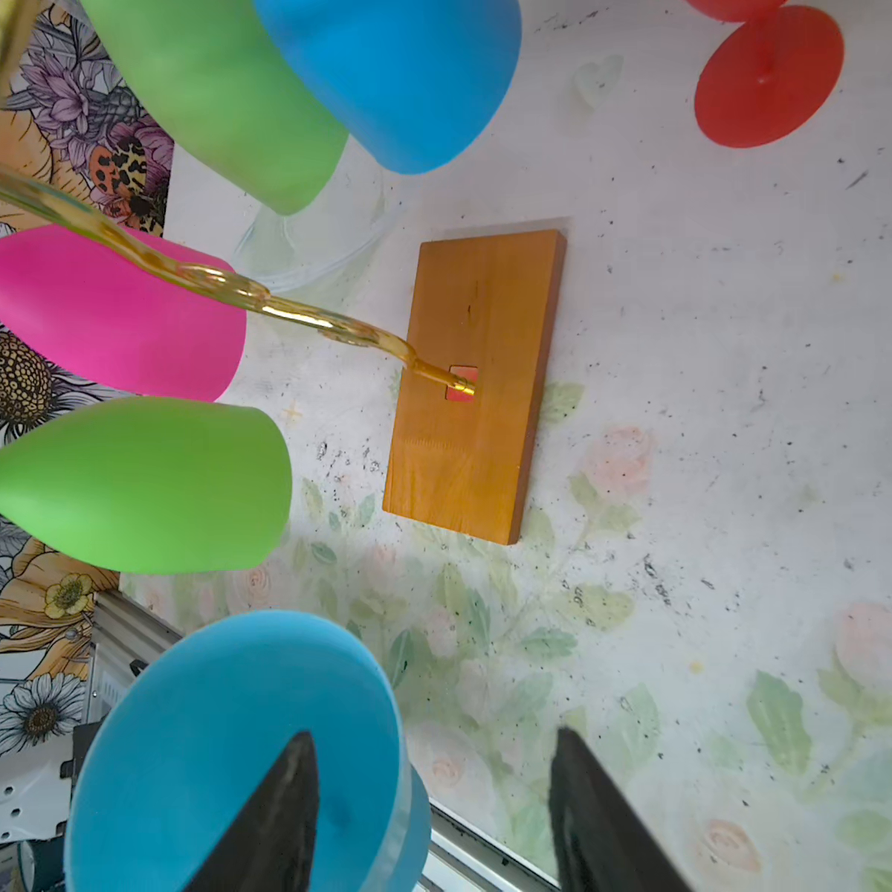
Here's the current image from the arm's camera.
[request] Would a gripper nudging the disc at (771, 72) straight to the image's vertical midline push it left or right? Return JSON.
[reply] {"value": "left"}
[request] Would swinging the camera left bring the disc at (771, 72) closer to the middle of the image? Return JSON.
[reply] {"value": "no"}
